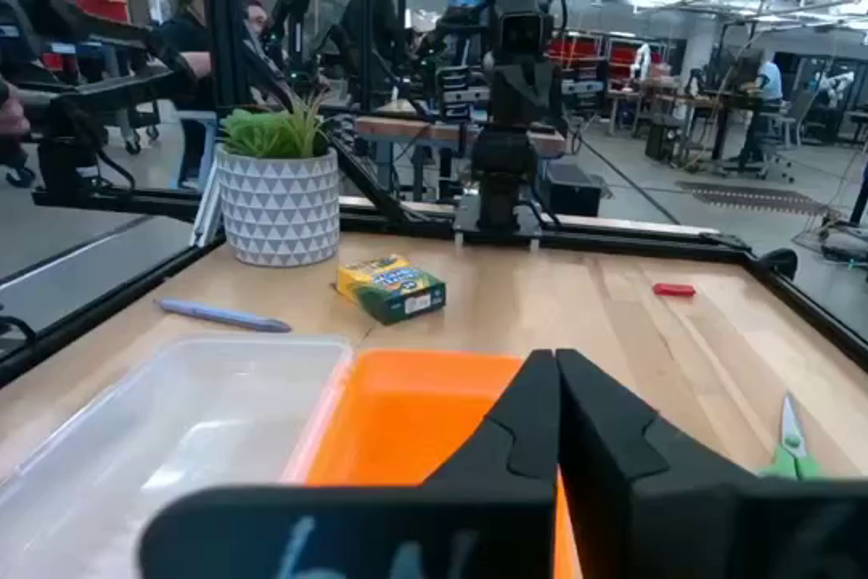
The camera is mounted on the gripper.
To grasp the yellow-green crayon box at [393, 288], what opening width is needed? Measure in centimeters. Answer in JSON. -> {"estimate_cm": 9.3}
